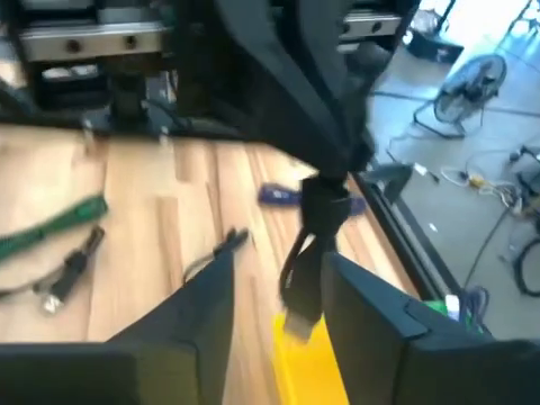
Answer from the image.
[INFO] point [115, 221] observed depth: 1.4ft
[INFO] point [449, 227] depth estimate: 6.7ft
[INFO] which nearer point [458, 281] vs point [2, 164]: point [2, 164]
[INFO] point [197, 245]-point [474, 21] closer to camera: point [197, 245]
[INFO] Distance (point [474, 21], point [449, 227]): 12.0ft
